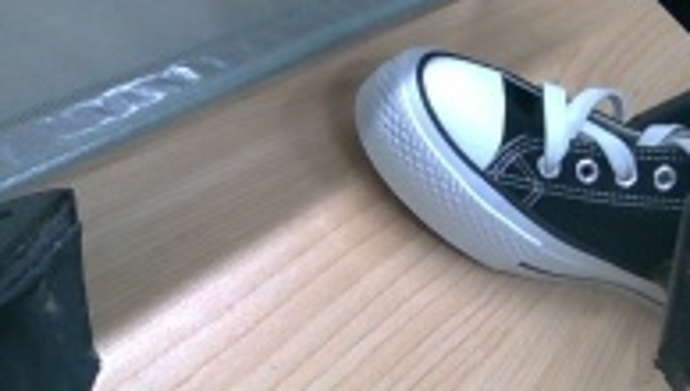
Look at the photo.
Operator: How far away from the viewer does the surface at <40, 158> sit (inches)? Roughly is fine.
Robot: 10 inches
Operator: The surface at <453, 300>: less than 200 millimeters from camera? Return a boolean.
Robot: false
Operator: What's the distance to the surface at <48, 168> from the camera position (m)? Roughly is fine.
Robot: 0.26 meters
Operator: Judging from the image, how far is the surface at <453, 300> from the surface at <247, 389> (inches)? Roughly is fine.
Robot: 4 inches
